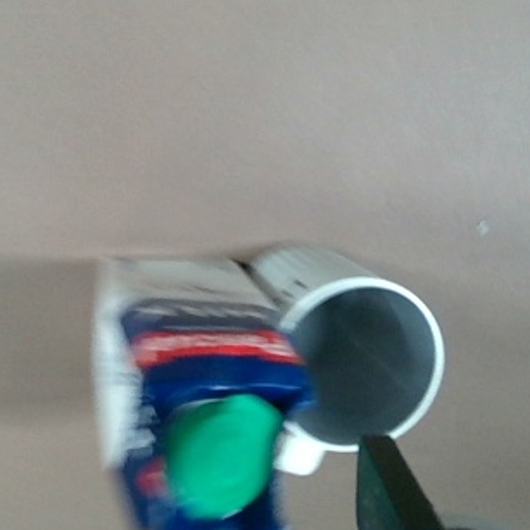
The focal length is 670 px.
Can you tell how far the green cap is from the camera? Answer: About 22.1 centimetres.
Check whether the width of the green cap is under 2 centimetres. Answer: no
